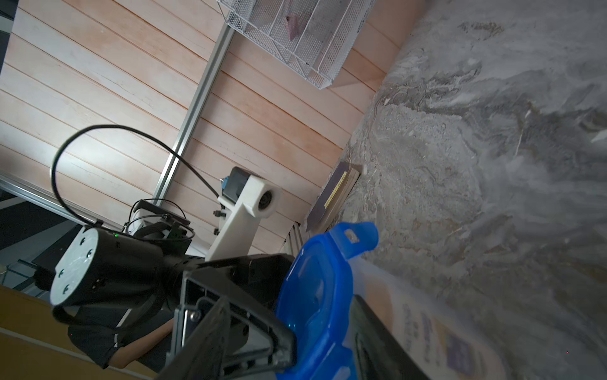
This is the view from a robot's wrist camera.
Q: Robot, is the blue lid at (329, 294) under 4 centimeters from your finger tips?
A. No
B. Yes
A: B. Yes
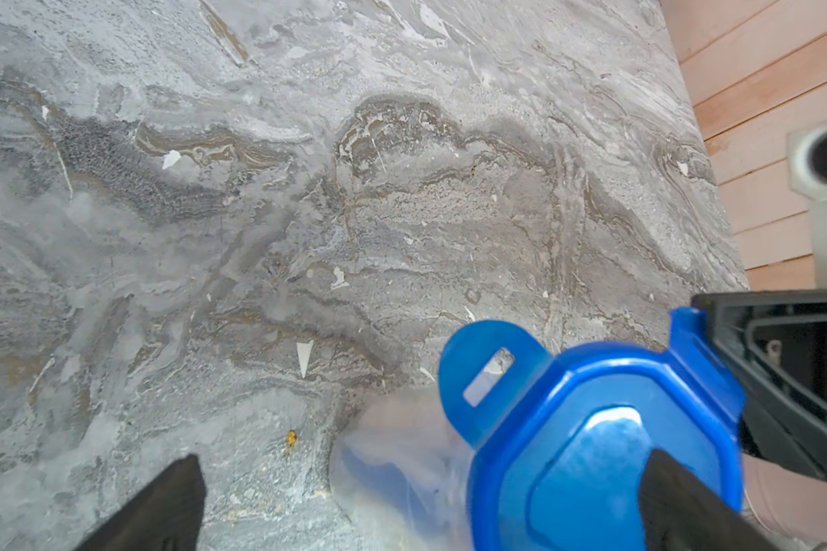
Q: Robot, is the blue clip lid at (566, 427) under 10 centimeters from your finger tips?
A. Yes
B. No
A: A. Yes
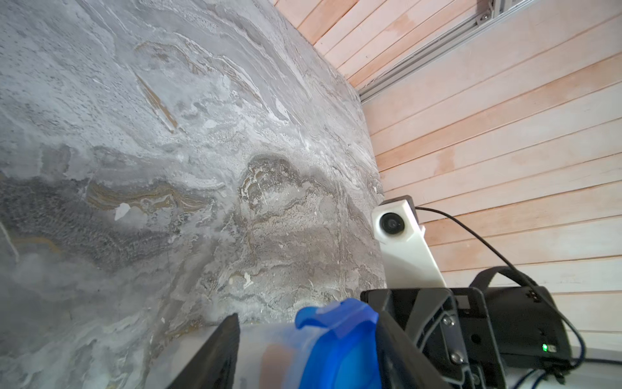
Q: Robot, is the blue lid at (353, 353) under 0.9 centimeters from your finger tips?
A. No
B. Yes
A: A. No
